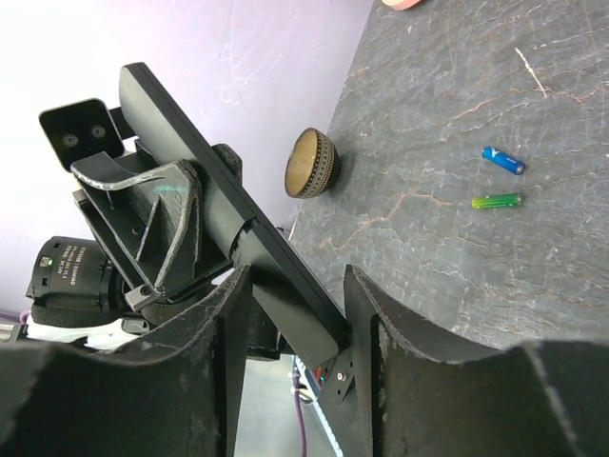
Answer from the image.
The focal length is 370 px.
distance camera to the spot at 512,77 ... 330 mm
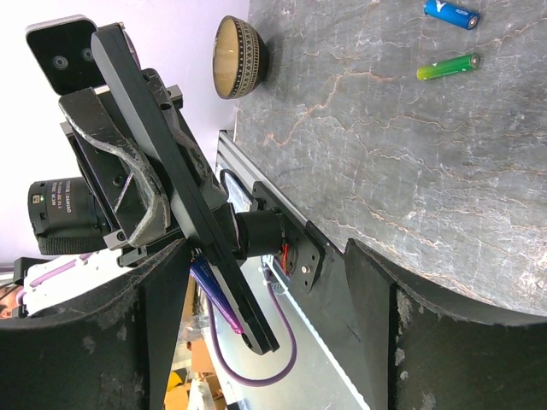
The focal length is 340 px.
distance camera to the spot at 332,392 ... 401 mm
